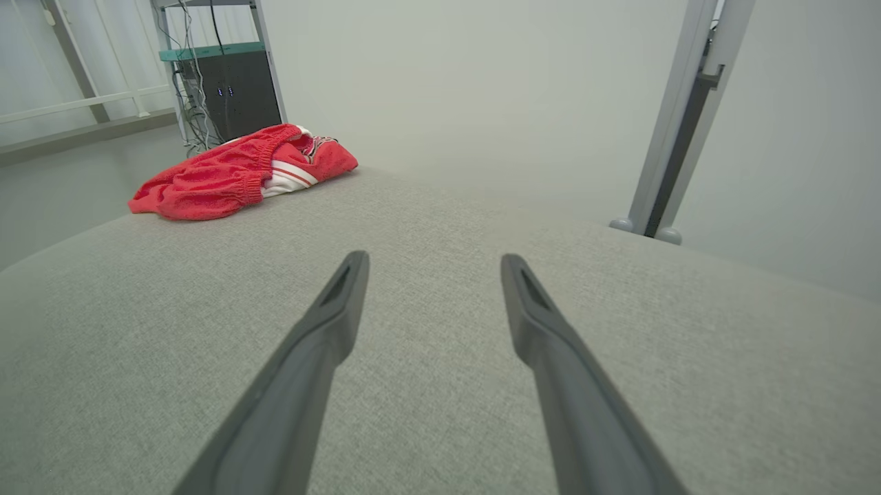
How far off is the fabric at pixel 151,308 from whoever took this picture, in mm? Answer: 257 mm
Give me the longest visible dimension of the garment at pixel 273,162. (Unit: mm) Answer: 275 mm
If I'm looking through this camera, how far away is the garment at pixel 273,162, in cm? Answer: 42.9 cm
